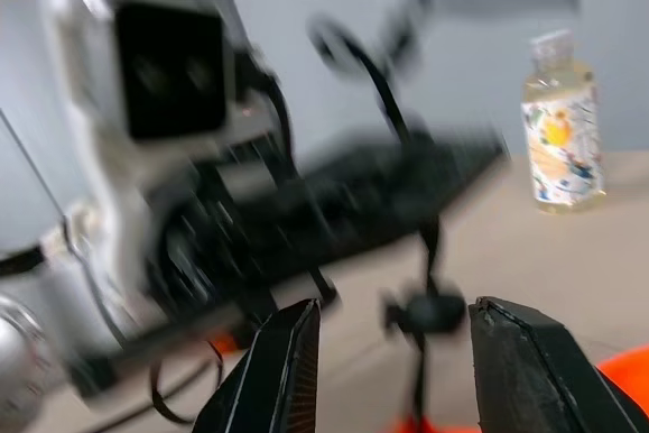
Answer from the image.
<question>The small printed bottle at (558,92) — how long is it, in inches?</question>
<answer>Roughly 6.7 inches.</answer>
